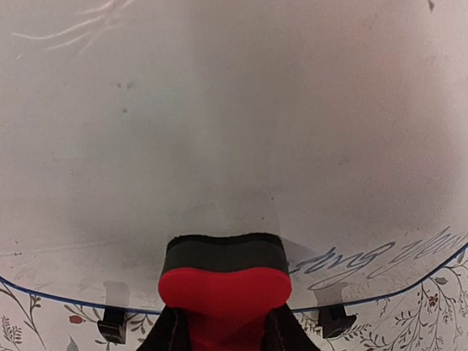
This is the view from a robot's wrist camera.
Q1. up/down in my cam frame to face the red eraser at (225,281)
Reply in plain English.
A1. Up, in its own frame.

